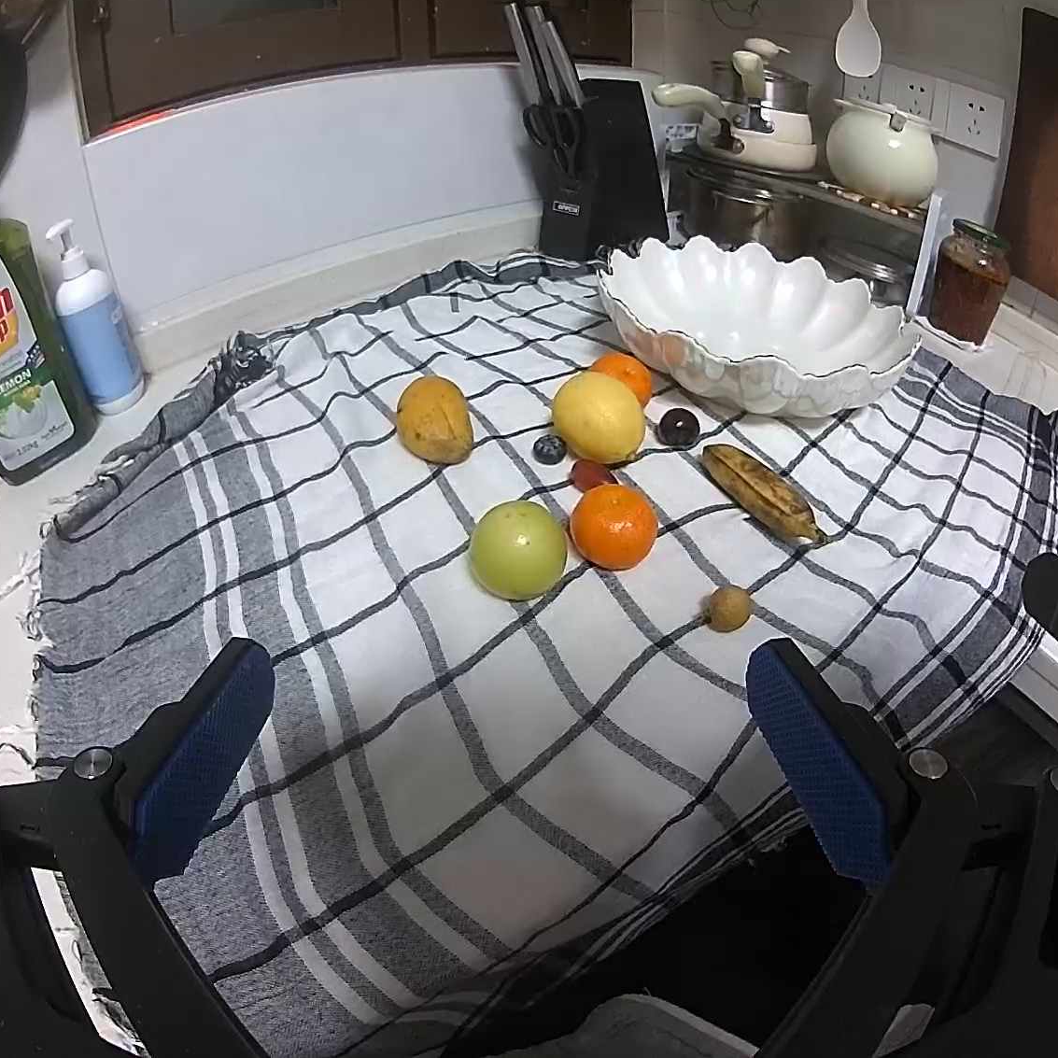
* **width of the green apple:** 4.8 cm.
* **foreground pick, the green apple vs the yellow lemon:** The green apple.
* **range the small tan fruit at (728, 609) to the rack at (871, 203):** 58.7 cm.
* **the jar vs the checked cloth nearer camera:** The checked cloth.
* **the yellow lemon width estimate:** 5.3 cm.
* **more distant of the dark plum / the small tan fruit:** The dark plum.
